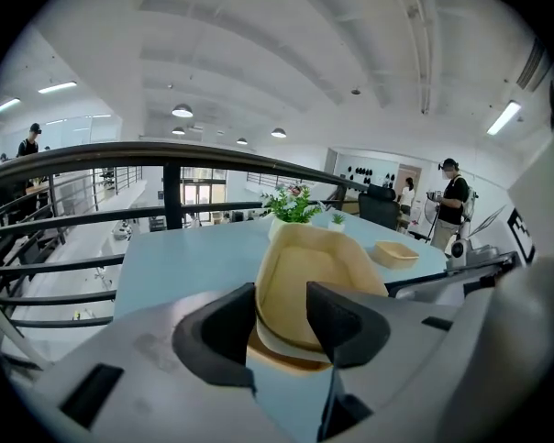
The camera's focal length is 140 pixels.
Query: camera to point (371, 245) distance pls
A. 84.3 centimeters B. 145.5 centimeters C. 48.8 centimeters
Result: C
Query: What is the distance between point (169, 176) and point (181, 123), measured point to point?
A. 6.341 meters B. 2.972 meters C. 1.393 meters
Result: A
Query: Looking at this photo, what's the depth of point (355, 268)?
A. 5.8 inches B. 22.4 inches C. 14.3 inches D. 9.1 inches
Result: A
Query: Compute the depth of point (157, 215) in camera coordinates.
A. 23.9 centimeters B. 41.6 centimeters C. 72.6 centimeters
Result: B
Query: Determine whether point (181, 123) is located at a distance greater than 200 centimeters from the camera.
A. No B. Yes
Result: B
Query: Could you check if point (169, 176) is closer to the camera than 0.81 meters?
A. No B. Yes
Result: B
